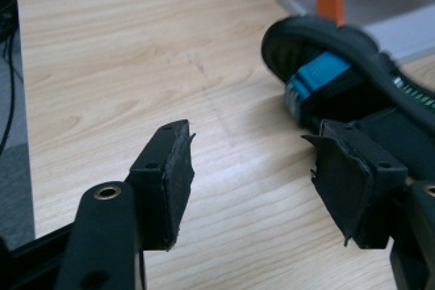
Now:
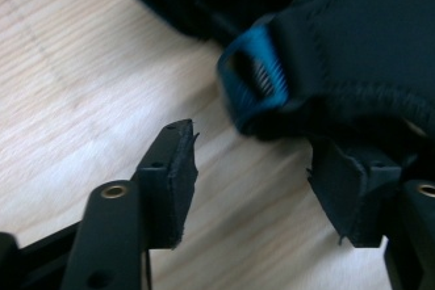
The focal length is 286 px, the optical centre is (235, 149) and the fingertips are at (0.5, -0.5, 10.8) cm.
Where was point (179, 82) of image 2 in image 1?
[287, 145]
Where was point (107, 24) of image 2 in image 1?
[254, 109]
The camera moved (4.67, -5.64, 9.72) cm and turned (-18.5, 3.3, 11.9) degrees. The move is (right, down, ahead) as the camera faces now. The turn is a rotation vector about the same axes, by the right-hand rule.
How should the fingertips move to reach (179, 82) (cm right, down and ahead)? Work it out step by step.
Same point in image 1: (287, 145)
Lens distortion: small
Without the rotation = (287, 145) rotated by (18.5, -3.3, -11.9) degrees = (261, 40)
Shift in x = 261 - 179 = 82 px
Pixels from centre = 261 - 235 = 26 px
Depth = (focal length * move right - pixels from centre * move ahead) / shift = (286 * 4.67 - 26 * 9.72) / 82 = (1335.62 - 252.72) / 82 = 1082.9 / 82 = 13.2 cm
Right of the camera = (x - centre x) * depth / focal length = (179 - 235) * 13.2 / 286 = -2.6 cm
Down from the camera = (y - centre y) * depth / focal length = (82 - 149) * 13.2 / 286 = -3.1 cm
From the fingertips = (right, down, depth) - fingertips = (-2.6, -3.1, 13.2) - (0.5, -0.5, 10.8) = (-3.1, -2.6, 2.4) cm
Would closing now pinch that exact spot? no
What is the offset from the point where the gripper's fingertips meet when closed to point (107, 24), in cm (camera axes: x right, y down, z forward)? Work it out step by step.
Same point in image 1: (254, 109)
Lens distortion: small
Without the rotation = (254, 109) rotated by (18.5, -3.3, -11.9) degrees = (219, 6)
Shift in x = 219 - 107 = 112 px
Pixels from centre = 219 - 235 = -16 px
Depth = (focal length * move right - pixels from centre * move ahead) / shift = (286 * 4.67 - (-16) * 9.72) / 112 = (1335.62 - (-155.52)) / 112 = 1491.14 / 112 = 13.3 cm
Right of the camera = (x - centre x) * depth / focal length = (107 - 235) * 13.3 / 286 = -6.0 cm
Down from the camera = (y - centre y) * depth / focal length = (24 - 149) * 13.3 / 286 = -5.8 cm
From the fingertips = (right, down, depth) - fingertips = (-6.0, -5.8, 13.3) - (0.5, -0.5, 10.8) = (-6.5, -5.3, 2.5) cm
Would closing now pinch that exact spot? no
